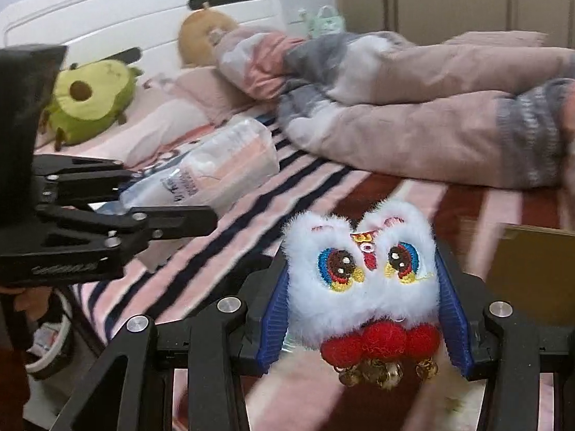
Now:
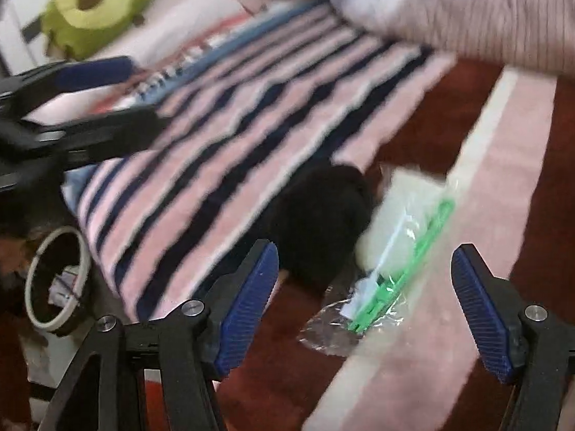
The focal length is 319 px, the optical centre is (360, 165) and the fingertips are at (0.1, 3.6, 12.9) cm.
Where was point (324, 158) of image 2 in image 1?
[259, 252]
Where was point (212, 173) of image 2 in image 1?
[182, 257]
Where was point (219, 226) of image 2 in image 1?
[186, 294]
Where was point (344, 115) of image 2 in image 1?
[275, 221]
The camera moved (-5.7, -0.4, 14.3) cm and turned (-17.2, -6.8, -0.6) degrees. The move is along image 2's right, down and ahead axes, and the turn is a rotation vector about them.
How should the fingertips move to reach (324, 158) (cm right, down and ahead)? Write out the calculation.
Match in image 1: (259, 252)
Lens distortion: too large to triangulate
Estimated depth ≈ 31.8 cm
Right of the camera = (x - centre x) · depth / focal length = (324 - 360) · 31.8 / 319 = -3.6 cm
Down from the camera = (y - centre y) · depth / focal length = (158 - 165) · 31.8 / 319 = -0.7 cm
From the fingertips = (right, down, depth) - fingertips = (-3.6, -0.7, 31.8) - (0.1, 3.6, 12.9) = (-3.7, -4.3, 18.9) cm
Between the fingers? no
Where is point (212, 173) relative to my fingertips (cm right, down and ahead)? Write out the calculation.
Match in image 1: (182, 257)
Lens distortion: too large to triangulate
Estimated depth ≈ 33.1 cm
Right of the camera ≈ -16.6 cm
Down from the camera ≈ 0.8 cm
From the fingertips = (right, down, depth) - fingertips = (-16.6, 0.8, 33.1) - (0.1, 3.6, 12.9) = (-16.7, -2.8, 20.2) cm
Between the fingers? no
